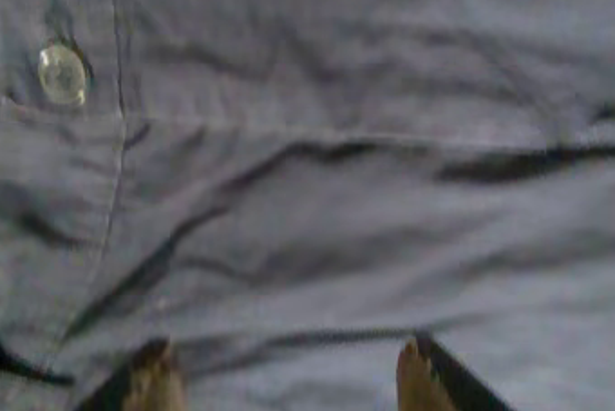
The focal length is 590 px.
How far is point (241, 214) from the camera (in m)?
0.20
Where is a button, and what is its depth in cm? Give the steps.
Position in the image: (62, 75)
Endpoints: (63, 42), (63, 105)
Apparent span = 105 − 42 = 63 px
Physical span ≈ 2.0 cm
Distance = focal length × physical span / apparent span = 590 × 2.0 / 63 = 18.7 cm
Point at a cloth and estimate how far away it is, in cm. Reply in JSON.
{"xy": [433, 104], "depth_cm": 20.2}
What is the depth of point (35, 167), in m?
0.20
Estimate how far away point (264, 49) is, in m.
0.19
